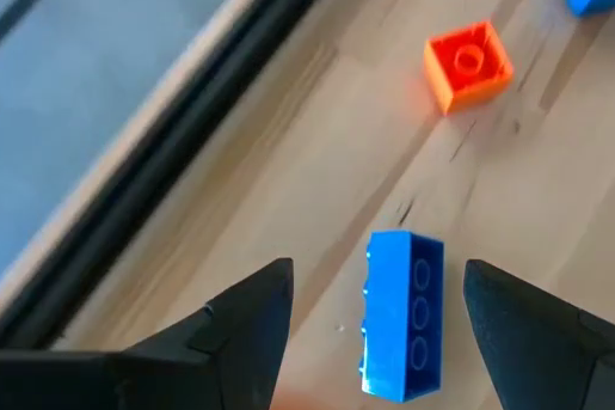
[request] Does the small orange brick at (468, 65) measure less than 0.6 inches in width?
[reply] No.
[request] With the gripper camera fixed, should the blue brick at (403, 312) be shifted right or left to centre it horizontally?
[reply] Left.
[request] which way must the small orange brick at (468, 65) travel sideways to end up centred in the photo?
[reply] Left.
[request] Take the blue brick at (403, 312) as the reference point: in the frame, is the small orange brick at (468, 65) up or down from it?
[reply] Up.
